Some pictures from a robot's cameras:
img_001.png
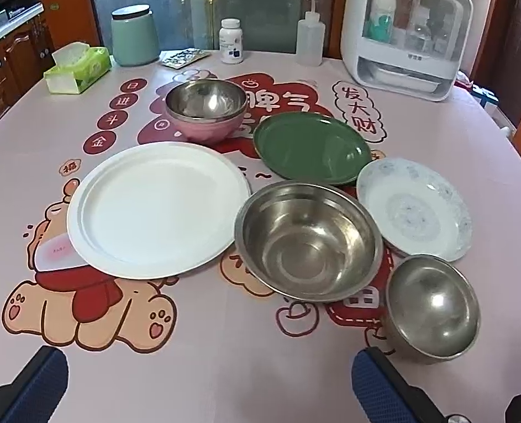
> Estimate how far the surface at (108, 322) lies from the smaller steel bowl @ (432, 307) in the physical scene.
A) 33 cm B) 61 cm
A
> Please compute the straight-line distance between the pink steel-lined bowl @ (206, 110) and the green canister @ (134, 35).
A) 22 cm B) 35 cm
B
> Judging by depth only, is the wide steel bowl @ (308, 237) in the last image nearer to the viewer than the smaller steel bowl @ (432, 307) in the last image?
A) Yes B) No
B
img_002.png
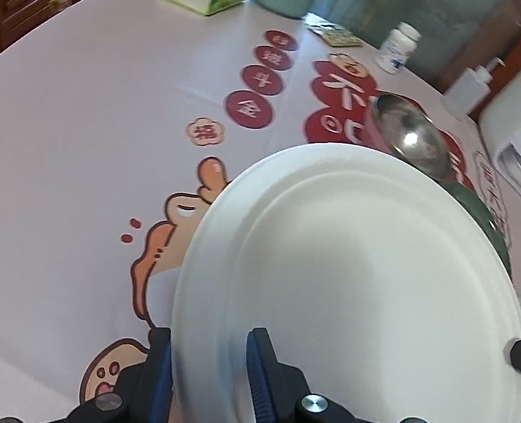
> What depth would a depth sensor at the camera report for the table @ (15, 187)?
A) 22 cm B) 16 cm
A
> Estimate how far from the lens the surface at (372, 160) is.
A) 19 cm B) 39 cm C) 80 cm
A
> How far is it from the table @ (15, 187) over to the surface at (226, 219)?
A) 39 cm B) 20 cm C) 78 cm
B
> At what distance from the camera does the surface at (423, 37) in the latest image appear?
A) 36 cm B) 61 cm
B
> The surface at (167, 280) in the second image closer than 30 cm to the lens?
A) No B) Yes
B
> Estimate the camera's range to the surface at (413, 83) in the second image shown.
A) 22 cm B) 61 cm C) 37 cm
B
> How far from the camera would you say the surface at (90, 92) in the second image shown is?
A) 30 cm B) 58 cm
A
